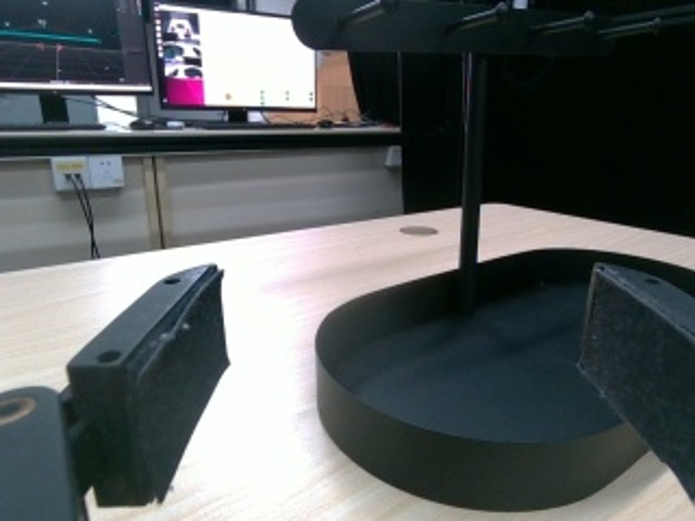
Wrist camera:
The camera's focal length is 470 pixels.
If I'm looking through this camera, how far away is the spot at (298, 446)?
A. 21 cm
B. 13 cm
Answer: A. 21 cm
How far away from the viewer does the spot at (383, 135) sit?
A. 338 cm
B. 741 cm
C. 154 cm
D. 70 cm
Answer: C. 154 cm
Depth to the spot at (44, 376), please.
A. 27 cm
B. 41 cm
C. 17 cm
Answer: A. 27 cm
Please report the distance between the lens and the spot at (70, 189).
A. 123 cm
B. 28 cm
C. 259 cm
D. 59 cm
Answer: A. 123 cm
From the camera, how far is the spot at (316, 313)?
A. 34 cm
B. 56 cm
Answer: A. 34 cm
